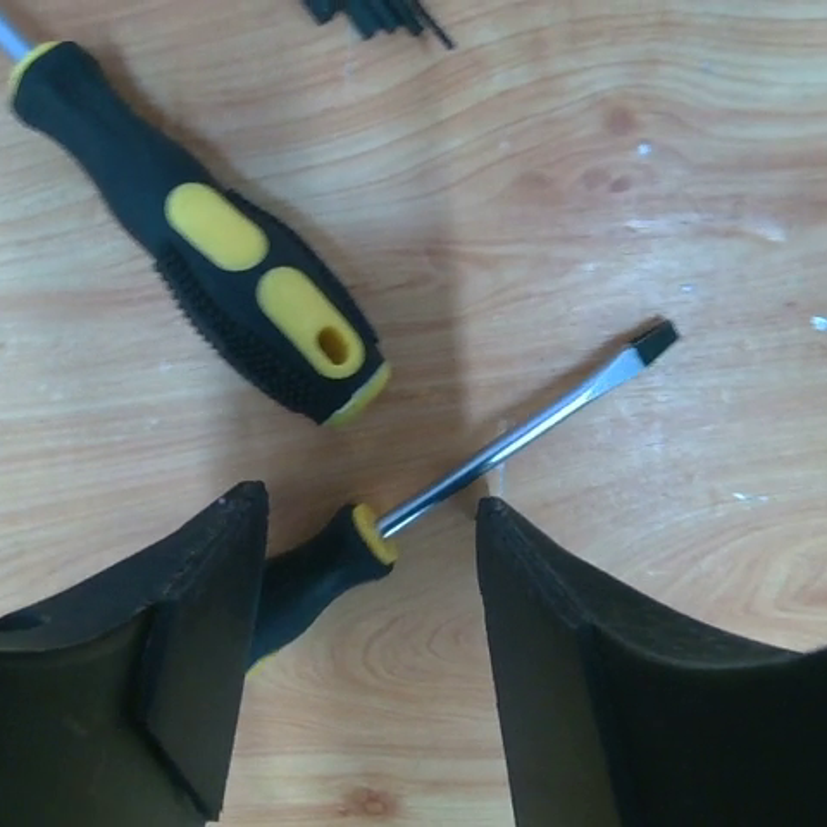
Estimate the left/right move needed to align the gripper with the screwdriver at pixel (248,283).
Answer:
Left 0.021 m
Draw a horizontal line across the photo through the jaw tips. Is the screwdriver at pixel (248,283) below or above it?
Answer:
Above
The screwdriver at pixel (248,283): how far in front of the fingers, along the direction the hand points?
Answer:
0.009 m
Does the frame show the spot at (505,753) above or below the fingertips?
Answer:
Below
